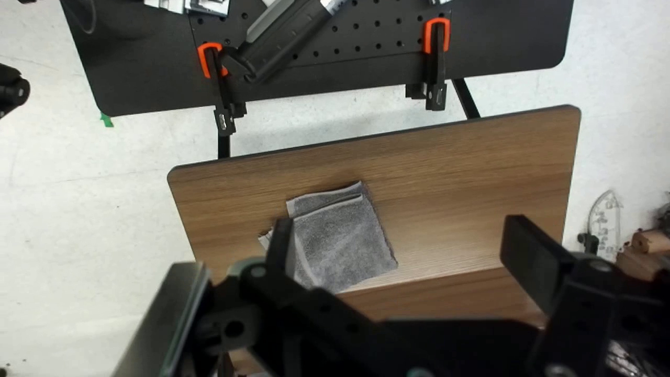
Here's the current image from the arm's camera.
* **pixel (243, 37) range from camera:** 47.0 cm
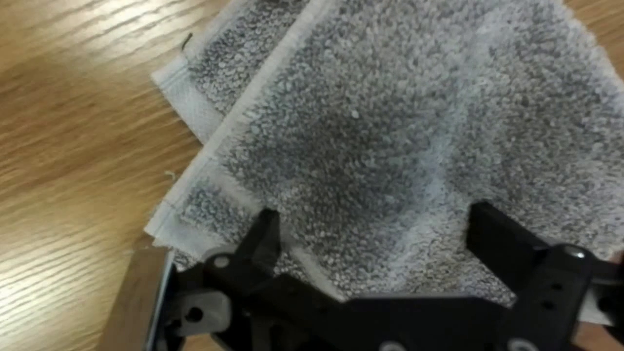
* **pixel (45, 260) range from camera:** 16.6 cm
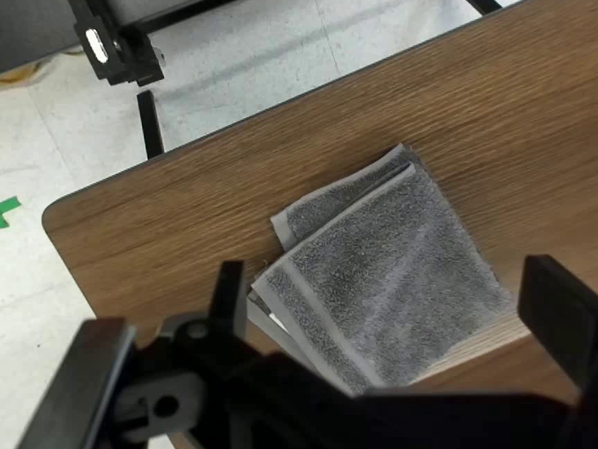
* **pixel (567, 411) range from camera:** 9.2 cm
